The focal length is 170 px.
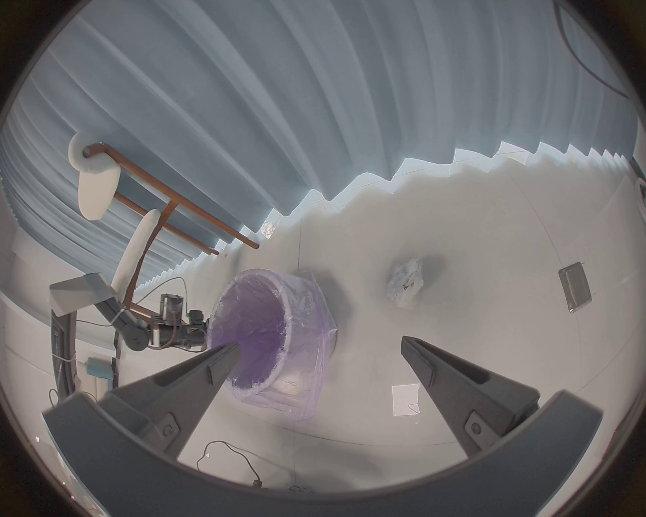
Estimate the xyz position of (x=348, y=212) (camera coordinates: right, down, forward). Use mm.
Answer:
(96, -162, 601)

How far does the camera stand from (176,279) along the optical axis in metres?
1.061

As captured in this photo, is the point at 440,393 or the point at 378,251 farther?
the point at 378,251

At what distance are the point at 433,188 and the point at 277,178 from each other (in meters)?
0.527

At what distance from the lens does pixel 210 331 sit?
0.315 metres

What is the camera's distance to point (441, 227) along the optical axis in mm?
428

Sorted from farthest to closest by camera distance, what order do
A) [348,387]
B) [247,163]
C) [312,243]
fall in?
[312,243] → [247,163] → [348,387]

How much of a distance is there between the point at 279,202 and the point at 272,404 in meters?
0.598

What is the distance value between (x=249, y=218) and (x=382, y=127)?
0.590 meters

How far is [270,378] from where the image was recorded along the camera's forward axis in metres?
0.219

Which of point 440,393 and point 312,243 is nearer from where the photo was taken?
point 440,393

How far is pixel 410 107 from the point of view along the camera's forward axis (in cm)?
35.6

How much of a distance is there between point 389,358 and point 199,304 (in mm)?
909

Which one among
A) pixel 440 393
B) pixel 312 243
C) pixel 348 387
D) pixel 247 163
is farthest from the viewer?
pixel 312 243

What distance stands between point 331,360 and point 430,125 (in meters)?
0.704

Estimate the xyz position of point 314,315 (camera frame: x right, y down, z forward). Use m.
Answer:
(-0.013, 0.095, 0.280)

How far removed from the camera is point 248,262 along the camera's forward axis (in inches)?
28.27

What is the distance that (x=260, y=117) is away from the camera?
40.7 centimetres

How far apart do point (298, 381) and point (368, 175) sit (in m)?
0.685

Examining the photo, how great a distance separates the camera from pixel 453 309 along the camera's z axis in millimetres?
330

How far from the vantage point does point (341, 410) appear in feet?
1.103

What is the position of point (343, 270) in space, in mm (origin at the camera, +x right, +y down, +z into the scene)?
(63, 37, 515)

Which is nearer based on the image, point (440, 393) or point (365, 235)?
point (440, 393)
